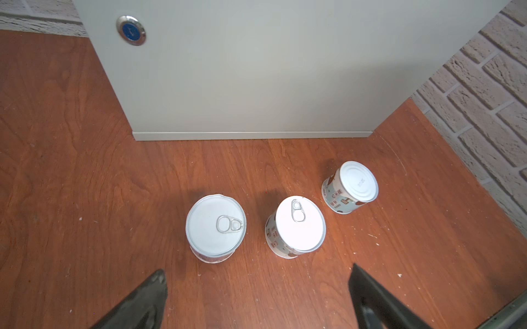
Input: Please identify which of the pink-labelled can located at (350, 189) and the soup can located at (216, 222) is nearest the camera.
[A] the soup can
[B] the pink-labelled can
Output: A
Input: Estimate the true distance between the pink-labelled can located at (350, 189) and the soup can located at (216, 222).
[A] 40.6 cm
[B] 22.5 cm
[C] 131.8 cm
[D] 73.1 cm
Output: B
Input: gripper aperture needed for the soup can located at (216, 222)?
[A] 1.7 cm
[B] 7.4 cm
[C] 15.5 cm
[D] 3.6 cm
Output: B
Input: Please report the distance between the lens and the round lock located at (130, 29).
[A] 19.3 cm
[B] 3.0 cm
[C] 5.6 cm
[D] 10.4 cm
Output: A
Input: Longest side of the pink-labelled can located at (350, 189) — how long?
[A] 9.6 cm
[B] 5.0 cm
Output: A
